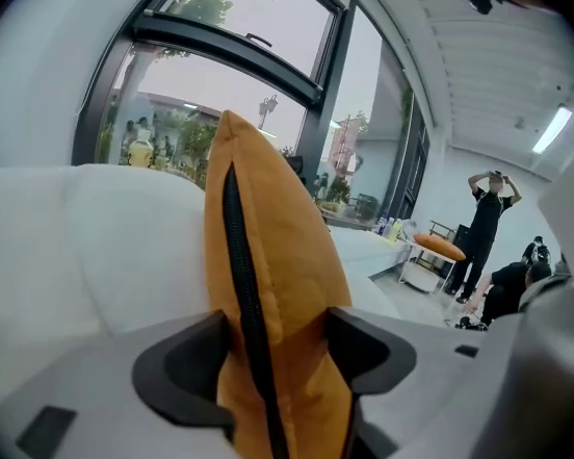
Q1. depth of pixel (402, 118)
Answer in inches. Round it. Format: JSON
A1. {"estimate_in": 59}

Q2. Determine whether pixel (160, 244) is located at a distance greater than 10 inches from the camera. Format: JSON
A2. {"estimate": false}

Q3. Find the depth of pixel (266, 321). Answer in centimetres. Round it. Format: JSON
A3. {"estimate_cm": 8}

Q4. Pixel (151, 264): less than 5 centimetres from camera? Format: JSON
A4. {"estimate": false}

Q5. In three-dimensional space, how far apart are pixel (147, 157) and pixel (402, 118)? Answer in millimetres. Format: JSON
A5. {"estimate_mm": 2470}

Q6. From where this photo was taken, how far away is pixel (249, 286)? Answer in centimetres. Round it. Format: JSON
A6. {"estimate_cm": 9}

